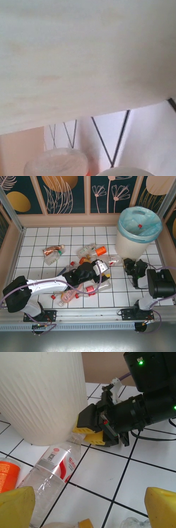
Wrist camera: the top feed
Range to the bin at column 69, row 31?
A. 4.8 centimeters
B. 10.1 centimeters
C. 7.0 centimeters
C
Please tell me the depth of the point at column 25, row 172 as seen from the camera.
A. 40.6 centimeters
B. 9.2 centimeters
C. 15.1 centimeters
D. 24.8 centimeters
D
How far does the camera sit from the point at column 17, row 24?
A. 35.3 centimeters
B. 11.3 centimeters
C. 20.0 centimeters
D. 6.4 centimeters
D
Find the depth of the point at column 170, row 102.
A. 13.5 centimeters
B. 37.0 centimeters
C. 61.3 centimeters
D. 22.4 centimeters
A
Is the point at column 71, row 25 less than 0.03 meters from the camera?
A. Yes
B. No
B
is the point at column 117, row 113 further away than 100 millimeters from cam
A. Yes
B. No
A
